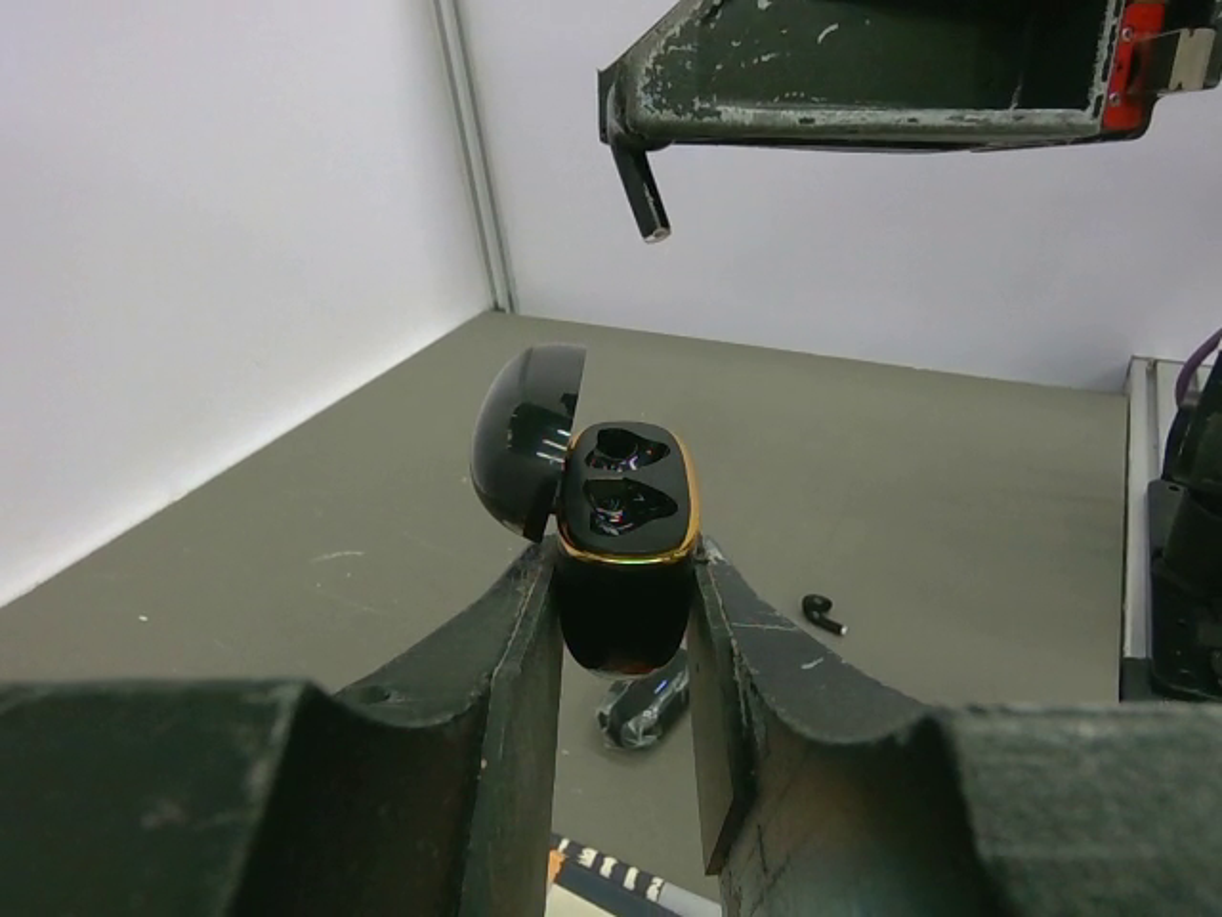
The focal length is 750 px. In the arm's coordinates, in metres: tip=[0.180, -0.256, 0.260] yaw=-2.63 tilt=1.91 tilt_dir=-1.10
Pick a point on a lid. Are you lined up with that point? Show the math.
Lid: at (524, 428)
Going straight down, the gripper lands at: (625, 555)
Offset right in the image ~ -0.010 m
Offset up in the image ~ -0.022 m (measured in the arm's xy plane; from this camera angle, the point appears above the landing spot)
Image right, in the arm's axes = (cos(yaw), sin(yaw)) = (cos(-2.63), sin(-2.63)) = (-0.872, -0.490)
Image up, in the arm's axes = (-sin(yaw), cos(yaw)) = (0.490, -0.872)
Move = offset right * image right + offset up * image up = -0.010 * (-0.872, -0.490) + (-0.022) * (0.490, -0.872) = (-0.002, 0.024) m
Target = tip + move = (0.180, -0.256) + (-0.002, 0.024) = (0.178, -0.232) m
Length of the move = sqrt((-0.002)**2 + 0.024**2) = 0.024 m
Lined up (within 0.02 m)? 0.024 >= 0.02, so no
